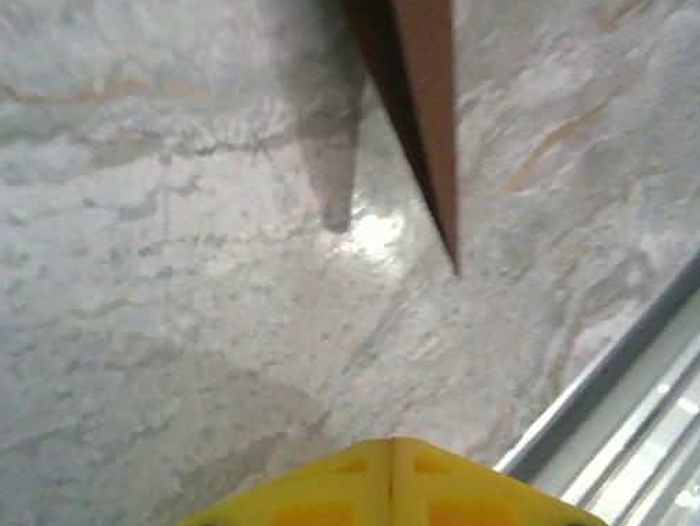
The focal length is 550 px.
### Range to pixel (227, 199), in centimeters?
8 centimeters

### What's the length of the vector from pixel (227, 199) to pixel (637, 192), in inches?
4 inches

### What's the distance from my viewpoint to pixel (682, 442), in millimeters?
198 millimeters

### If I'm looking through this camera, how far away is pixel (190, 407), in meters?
0.08 meters

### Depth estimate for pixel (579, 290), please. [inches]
5 inches

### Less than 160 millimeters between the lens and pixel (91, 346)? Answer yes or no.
yes

